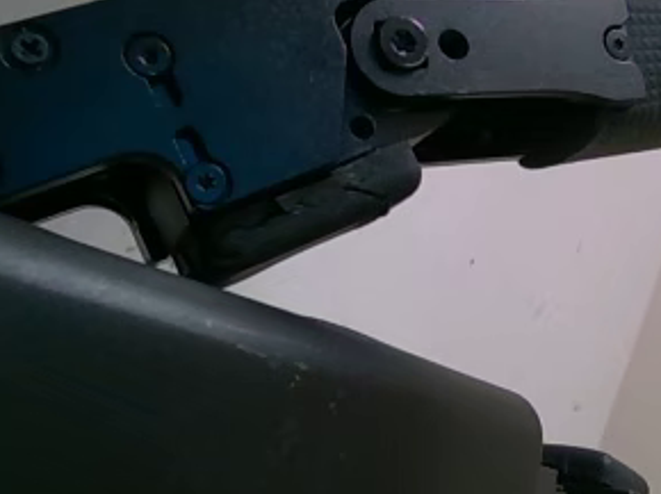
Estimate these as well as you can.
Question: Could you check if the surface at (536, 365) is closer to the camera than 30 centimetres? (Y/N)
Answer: N

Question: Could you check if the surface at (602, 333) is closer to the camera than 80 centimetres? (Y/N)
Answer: Y

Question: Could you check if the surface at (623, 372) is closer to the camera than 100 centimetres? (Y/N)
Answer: Y

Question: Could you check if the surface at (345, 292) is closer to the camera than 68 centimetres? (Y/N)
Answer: Y

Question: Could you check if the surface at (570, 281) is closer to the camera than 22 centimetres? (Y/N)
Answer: N

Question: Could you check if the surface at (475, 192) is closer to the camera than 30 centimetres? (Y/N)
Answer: N

